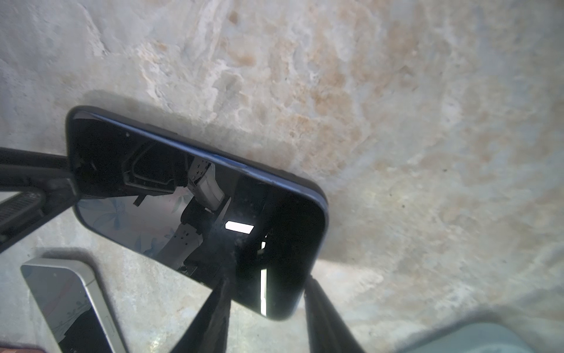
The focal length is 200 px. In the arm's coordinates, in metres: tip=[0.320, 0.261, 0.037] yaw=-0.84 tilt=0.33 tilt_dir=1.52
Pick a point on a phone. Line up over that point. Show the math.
Phone: at (61, 281)
Going straight down, the gripper lands at: (271, 270)
Error right in the image ≈ -0.162 m
Error up in the image ≈ -0.036 m
Image right, in the arm's axes = (cos(yaw), sin(yaw)) = (cos(-0.84), sin(-0.84)) = (0.667, -0.745)
Image up, in the arm's axes = (-sin(yaw), cos(yaw)) = (0.745, 0.667)
Move = error right × image right + error up × image up = -0.162 × (0.667, -0.745) + (-0.036) × (0.745, 0.667) = (-0.135, 0.097) m
New position = tip + move = (0.320, 0.261) + (-0.135, 0.097) = (0.185, 0.358) m
Distance to move = √((-0.135)² + 0.097²) = 0.166 m
Lined up already (within 0.02 m)? 0.166 ≥ 0.02, so no
